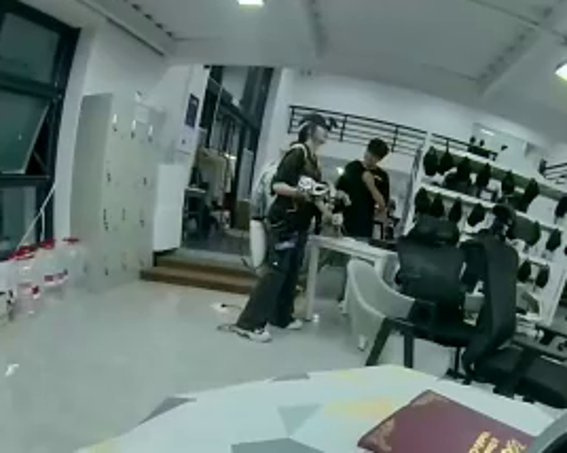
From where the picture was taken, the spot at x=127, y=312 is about 8.9 feet away.
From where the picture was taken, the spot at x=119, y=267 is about 11.5 feet away.
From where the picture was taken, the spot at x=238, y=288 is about 11.6 feet away.
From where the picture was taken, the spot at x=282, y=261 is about 8.1 feet away.
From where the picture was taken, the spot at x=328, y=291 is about 12.6 feet away.
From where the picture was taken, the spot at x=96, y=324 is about 7.8 feet away.
